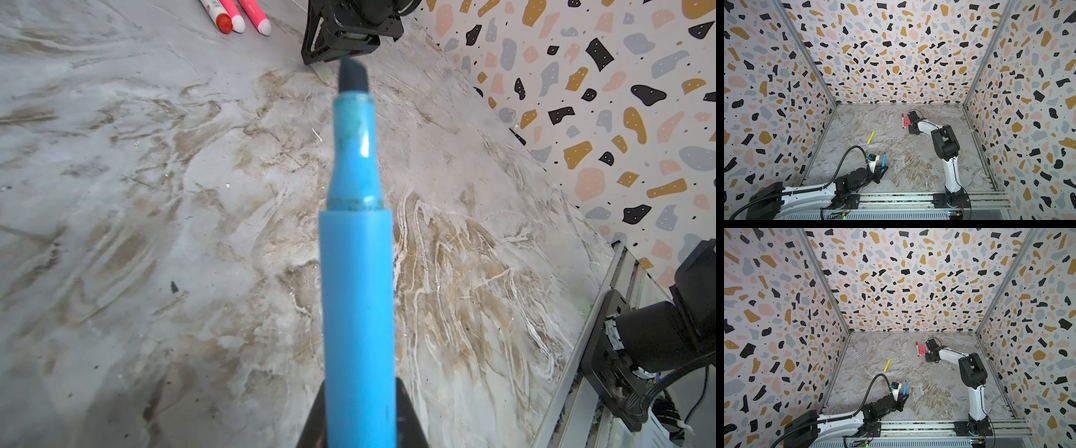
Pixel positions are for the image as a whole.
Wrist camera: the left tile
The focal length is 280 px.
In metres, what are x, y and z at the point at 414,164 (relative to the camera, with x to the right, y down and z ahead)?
(0.069, -0.066, 0.341)

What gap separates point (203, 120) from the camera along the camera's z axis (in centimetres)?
23.0

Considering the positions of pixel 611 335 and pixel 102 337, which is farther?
pixel 611 335

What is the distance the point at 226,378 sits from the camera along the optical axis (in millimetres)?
145

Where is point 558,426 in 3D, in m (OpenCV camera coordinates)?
(0.172, 0.161, 0.228)

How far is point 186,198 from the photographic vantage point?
0.188 m

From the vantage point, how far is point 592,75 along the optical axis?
0.537 metres

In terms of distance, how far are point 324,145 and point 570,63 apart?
57.6 cm

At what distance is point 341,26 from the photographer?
0.255 metres

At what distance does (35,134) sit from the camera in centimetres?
16.9

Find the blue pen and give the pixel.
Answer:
(358, 299)

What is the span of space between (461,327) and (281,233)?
0.544ft

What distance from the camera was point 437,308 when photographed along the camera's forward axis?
0.235 metres

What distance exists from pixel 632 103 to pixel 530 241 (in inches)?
14.67

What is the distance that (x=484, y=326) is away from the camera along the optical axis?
250mm

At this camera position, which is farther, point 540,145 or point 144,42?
point 540,145

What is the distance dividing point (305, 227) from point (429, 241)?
4.94 inches

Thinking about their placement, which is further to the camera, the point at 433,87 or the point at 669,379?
the point at 433,87
